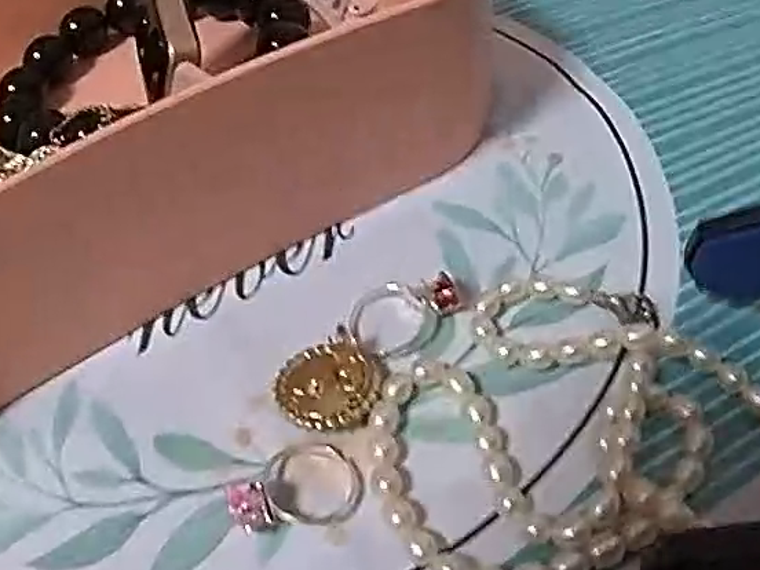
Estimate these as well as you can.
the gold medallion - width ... 0.8 inches
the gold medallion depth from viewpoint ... 6.0 inches
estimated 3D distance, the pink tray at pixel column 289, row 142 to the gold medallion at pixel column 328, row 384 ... 1.9 inches
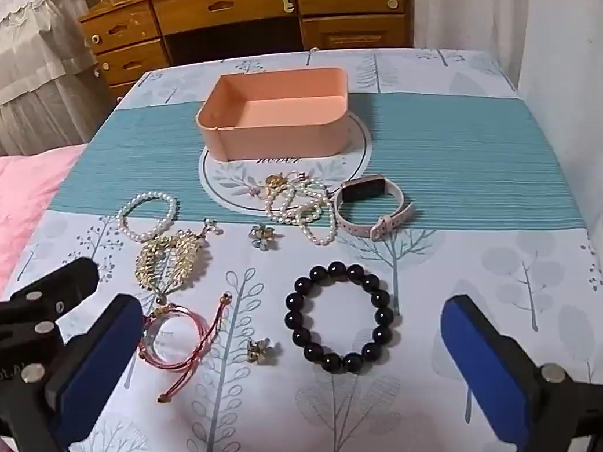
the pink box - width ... 7.5 inches
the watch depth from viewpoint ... 13.1 inches
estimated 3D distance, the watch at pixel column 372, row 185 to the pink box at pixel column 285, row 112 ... 7.2 inches
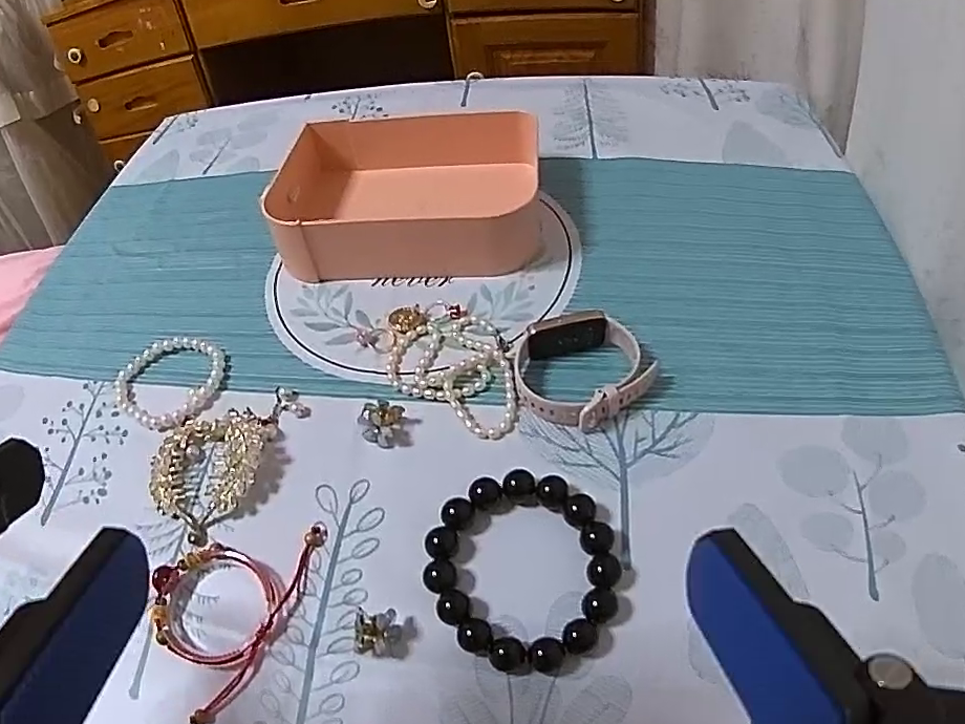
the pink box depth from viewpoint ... 18.1 inches
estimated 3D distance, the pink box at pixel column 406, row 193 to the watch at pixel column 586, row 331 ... 7.6 inches
